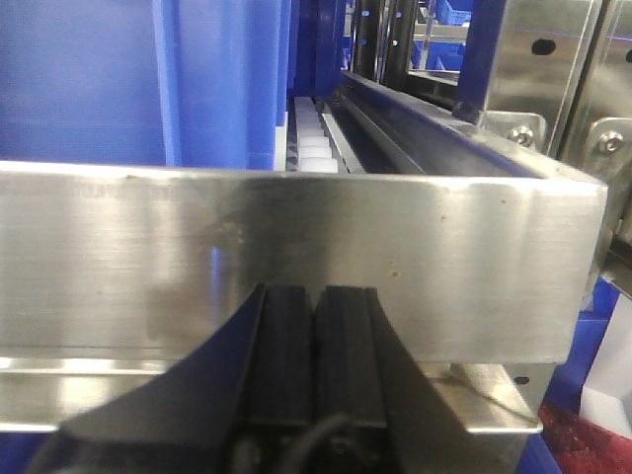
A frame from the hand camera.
Tell me the distance between the camera and the lip @ (x=297, y=257). Report lengths in cm.
15.0 centimeters.
distance camera the spot at (x=486, y=297)
Report lengths in cm.
17.2 centimeters.
Camera-to-spot at (x=435, y=312) range? Report lengths in cm.
17.1 centimeters.
